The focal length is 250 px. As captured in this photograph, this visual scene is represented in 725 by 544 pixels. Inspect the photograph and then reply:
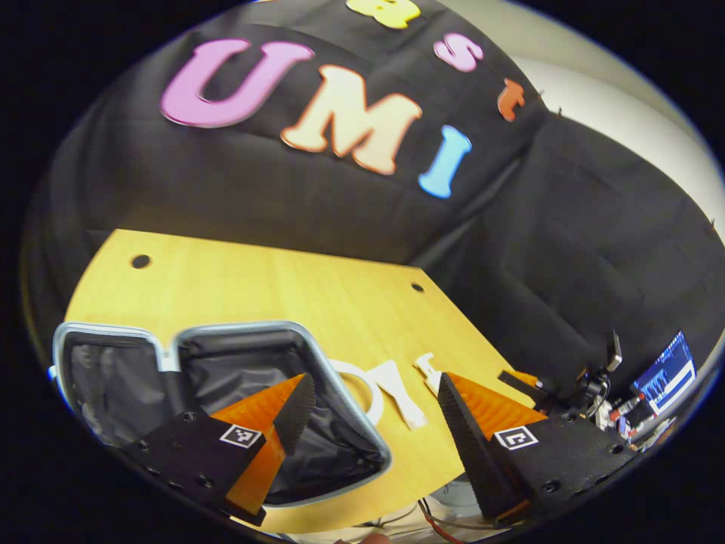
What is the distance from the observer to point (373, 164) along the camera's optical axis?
625 millimetres

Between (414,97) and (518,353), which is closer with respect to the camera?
(414,97)

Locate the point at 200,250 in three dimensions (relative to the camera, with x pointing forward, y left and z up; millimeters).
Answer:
(527, 424, 66)

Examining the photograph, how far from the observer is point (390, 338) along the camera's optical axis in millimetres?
532

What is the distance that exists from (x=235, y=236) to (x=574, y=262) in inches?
48.98

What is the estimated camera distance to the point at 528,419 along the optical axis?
64mm

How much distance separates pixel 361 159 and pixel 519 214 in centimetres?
64.5

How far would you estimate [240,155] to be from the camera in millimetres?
475

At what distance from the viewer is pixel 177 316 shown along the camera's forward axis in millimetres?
335

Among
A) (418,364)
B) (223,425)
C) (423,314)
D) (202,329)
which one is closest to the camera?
(223,425)

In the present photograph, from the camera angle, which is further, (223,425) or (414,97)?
(414,97)

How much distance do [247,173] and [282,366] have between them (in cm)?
51.5

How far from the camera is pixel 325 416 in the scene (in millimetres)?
287

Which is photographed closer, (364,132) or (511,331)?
(364,132)

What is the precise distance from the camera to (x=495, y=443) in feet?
0.178

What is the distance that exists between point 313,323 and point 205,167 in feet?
1.678

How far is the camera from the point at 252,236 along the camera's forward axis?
26.00 inches

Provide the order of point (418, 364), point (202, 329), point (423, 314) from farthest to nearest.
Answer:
point (423, 314)
point (418, 364)
point (202, 329)

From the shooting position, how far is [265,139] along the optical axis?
470 millimetres

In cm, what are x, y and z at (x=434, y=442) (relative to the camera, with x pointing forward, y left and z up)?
(30.3, -11.7, -33.2)

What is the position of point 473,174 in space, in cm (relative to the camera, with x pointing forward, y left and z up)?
(74.2, -39.2, 40.3)

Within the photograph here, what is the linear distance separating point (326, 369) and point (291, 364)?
0.074 meters

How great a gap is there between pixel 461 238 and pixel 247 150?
854 mm
